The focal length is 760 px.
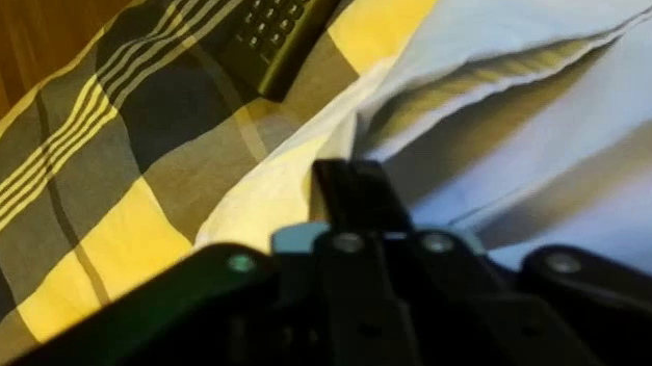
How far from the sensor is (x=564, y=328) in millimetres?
105

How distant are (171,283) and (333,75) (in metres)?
0.33

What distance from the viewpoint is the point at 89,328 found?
103 millimetres

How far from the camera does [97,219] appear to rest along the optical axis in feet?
1.65

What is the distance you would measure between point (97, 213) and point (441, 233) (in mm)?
408

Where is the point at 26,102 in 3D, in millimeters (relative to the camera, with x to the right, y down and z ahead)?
(-252, -68, 613)

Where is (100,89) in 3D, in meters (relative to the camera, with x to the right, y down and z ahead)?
(-0.160, -0.066, 0.521)

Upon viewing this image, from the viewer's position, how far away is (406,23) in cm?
41.3

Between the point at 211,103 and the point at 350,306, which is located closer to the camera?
the point at 350,306

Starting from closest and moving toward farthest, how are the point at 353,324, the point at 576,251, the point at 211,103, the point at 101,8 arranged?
the point at 353,324
the point at 576,251
the point at 211,103
the point at 101,8

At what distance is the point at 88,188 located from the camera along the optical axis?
1.682 feet

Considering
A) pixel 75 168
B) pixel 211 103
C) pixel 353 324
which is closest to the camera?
pixel 353 324

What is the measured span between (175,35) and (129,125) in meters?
0.07

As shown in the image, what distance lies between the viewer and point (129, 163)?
0.49 metres

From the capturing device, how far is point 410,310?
125 millimetres

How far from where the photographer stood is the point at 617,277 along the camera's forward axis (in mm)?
126

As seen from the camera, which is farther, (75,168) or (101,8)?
(101,8)

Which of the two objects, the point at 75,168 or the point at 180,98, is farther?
the point at 75,168

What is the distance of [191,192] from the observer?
46.1 cm

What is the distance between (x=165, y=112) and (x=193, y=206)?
71mm

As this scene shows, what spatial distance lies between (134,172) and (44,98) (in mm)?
151

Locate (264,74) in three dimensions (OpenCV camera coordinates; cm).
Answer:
(-3.7, -6.4, 44.8)

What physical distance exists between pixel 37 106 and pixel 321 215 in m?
0.50
